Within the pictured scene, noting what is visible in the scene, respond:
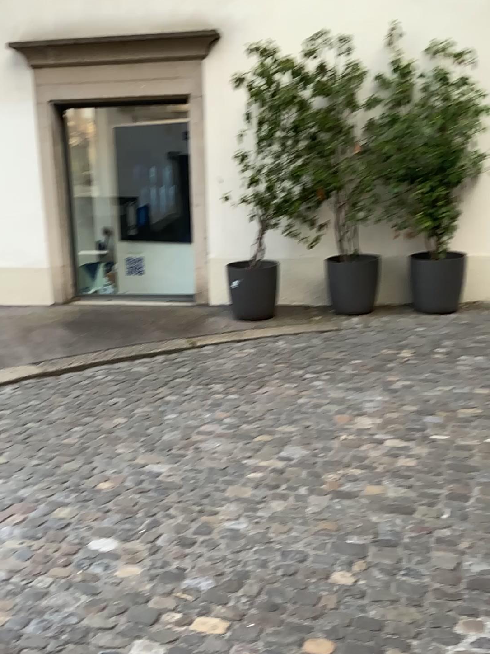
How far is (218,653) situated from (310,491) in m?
1.23

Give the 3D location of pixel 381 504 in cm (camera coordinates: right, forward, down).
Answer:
(61, 322, 80)

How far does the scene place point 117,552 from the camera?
115 inches

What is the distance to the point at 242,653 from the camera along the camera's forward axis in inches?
89.0

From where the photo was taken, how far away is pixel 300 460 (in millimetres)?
3769

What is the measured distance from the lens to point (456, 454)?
12.3 ft

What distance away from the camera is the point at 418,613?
7.98 feet

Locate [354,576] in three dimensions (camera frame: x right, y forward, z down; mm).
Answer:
(407, 2663, 926)

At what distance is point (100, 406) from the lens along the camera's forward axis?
4.82 m

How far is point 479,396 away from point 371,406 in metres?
0.72

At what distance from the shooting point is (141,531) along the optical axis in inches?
122

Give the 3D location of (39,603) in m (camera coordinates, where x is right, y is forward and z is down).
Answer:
(-0.76, 2.60, 1.02)

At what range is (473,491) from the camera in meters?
3.32

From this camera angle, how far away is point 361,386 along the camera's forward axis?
495 cm
